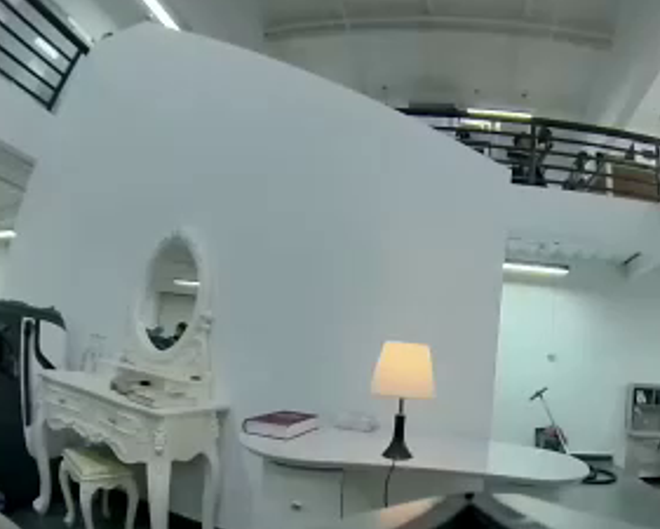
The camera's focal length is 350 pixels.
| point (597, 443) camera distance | 294.5 cm |
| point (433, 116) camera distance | 396.7 cm |
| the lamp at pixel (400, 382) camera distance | 98.6 cm |
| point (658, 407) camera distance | 267.1 cm |
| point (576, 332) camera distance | 338.4 cm |
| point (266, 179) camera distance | 199.4 cm |
